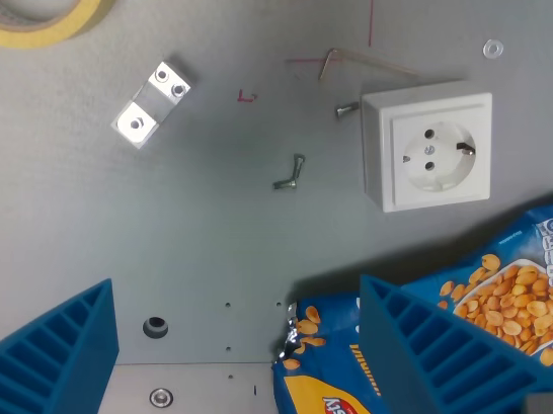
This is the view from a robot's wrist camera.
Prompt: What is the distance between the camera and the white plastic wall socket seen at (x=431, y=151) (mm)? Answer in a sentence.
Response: Along the camera's viewing axis, the white plastic wall socket seen at (x=431, y=151) is 359 mm out.

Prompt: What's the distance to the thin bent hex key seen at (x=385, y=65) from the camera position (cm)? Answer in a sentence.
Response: The thin bent hex key seen at (x=385, y=65) has a depth from the camera of 37.0 cm.

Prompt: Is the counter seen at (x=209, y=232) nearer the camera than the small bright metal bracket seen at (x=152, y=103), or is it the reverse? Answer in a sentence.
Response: For the counter seen at (x=209, y=232) versus the small bright metal bracket seen at (x=152, y=103), closer to the camera is the small bright metal bracket.

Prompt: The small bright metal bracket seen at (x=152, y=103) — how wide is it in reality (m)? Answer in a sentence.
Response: The width across the small bright metal bracket seen at (x=152, y=103) works out to 0.022 m.

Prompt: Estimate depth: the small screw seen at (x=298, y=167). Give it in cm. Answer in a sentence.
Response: Looking through the camera, the small screw seen at (x=298, y=167) is about 39.1 cm away.

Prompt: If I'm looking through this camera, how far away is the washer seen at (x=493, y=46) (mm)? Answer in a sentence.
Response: Measured from the camera, the washer seen at (x=493, y=46) is 367 mm away.

